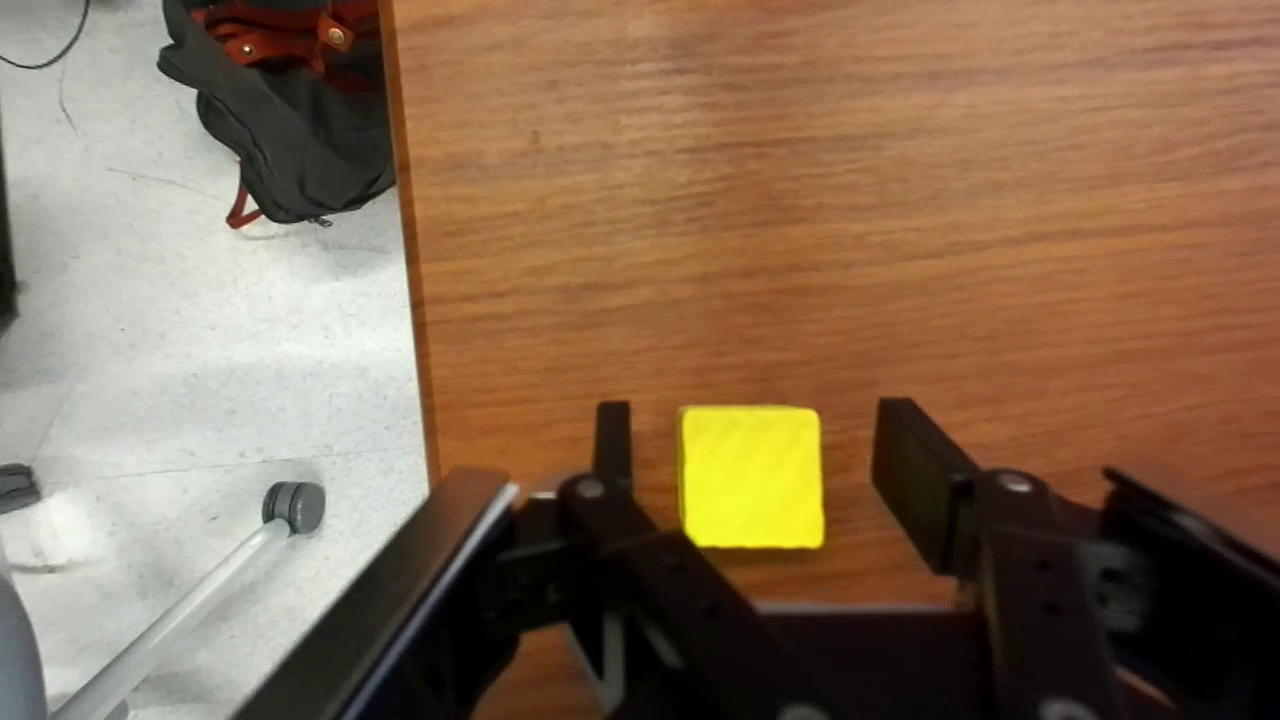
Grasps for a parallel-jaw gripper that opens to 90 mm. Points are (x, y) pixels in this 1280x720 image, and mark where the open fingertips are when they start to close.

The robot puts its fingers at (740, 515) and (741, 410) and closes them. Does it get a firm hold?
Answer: No

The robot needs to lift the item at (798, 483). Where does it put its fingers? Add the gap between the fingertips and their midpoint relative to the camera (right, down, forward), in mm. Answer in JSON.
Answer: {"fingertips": [[639, 464], [845, 461]], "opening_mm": 51, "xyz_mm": [26, 26, 182]}

